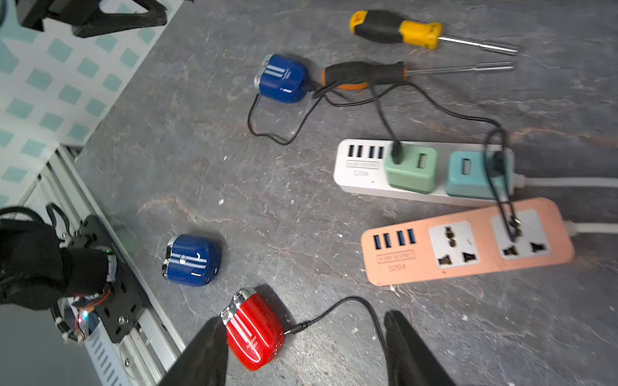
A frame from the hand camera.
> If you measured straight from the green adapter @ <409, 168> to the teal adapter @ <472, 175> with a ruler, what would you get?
That's roughly 44mm.
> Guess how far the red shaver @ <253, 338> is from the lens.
About 300mm from the camera.
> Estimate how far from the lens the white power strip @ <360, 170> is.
Looks like 300mm.
